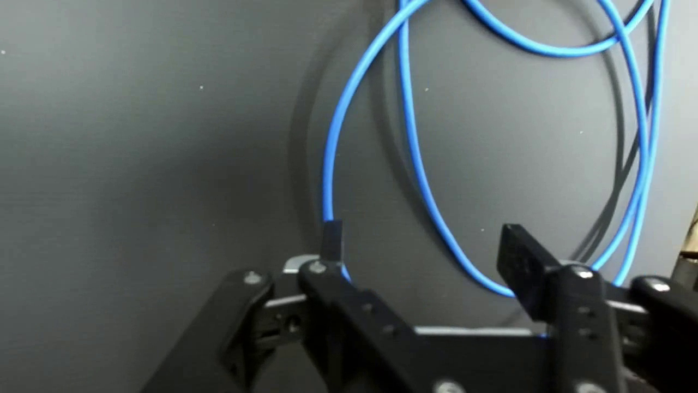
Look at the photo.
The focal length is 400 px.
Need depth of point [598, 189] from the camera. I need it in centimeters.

Point [598, 189] sits about 33.7 cm away.

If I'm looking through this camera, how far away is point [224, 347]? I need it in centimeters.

8.7 cm from the camera.

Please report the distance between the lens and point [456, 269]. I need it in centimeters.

The depth is 29.2 cm.

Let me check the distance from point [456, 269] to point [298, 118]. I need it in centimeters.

Somewhere around 15.9 cm.

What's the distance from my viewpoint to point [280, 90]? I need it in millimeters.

Maybe 215 mm.

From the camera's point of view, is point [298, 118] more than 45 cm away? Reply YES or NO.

NO

